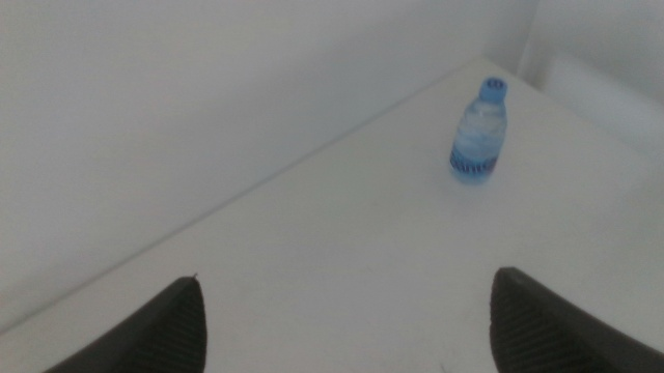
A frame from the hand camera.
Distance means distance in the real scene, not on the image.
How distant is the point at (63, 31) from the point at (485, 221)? 54.8 cm.
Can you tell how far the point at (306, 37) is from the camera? 60.3 cm.
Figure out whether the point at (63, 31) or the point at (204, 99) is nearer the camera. The point at (63, 31).
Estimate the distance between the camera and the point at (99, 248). 60.3 cm.
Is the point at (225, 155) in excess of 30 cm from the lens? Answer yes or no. Yes.
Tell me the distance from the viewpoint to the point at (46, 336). 59.4 cm.
